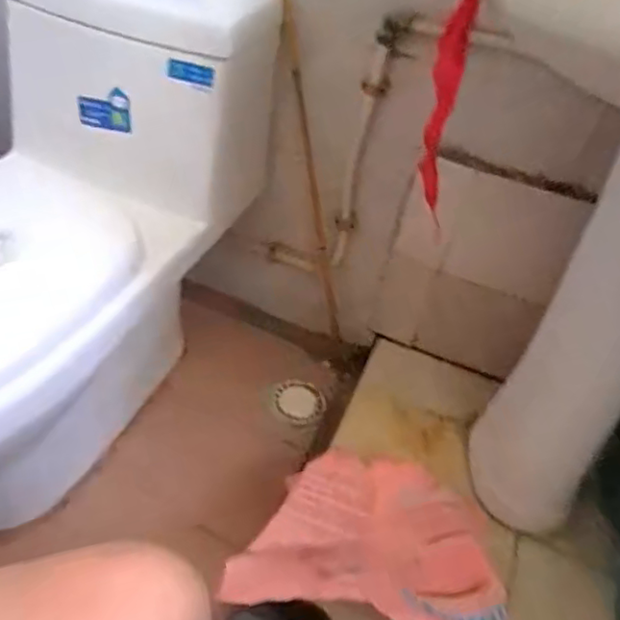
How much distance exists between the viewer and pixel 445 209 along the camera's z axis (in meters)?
0.95

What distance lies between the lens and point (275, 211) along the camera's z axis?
1079mm

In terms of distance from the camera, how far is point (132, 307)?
2.452 ft

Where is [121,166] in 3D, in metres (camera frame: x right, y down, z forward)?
(-0.264, -0.202, 0.827)

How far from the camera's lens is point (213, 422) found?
108.1cm

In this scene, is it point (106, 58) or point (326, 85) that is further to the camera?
point (326, 85)

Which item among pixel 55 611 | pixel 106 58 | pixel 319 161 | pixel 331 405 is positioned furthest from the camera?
pixel 331 405

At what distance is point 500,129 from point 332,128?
0.795 ft

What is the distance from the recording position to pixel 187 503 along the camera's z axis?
982mm

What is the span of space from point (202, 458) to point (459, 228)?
1.857ft

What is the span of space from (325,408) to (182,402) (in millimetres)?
262

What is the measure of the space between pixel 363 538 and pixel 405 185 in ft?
1.69

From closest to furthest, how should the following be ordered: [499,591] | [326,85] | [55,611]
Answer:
[55,611] < [499,591] < [326,85]

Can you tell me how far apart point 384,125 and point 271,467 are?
22.65 inches

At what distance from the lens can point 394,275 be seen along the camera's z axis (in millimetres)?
1074

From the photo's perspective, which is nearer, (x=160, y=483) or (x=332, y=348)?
(x=160, y=483)

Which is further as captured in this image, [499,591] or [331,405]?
[331,405]

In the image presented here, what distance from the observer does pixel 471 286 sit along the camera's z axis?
101.7cm

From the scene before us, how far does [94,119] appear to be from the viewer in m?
0.82

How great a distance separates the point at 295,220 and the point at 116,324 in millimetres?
450

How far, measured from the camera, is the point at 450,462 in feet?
3.10

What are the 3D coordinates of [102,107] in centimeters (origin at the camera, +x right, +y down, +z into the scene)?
(-28.7, -28.1, 81.0)

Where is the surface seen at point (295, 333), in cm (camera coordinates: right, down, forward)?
(-3.1, 4.3, 121.2)
